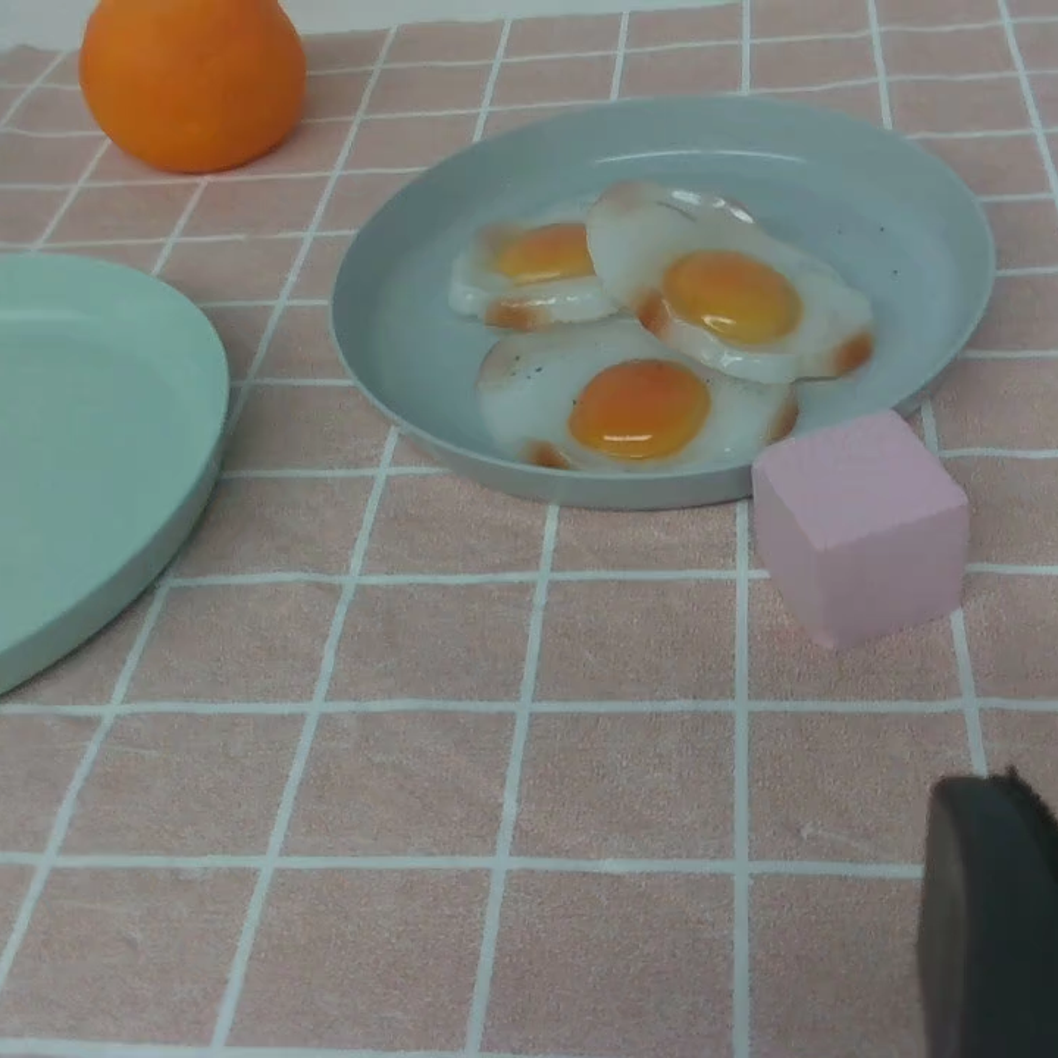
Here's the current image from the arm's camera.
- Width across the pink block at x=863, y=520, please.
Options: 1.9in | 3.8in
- 1.9in
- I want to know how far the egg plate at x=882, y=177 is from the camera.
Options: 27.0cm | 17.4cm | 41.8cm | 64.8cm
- 41.8cm
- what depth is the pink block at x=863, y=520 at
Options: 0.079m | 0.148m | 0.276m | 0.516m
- 0.276m
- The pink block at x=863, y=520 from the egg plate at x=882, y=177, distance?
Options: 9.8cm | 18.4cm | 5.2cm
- 18.4cm
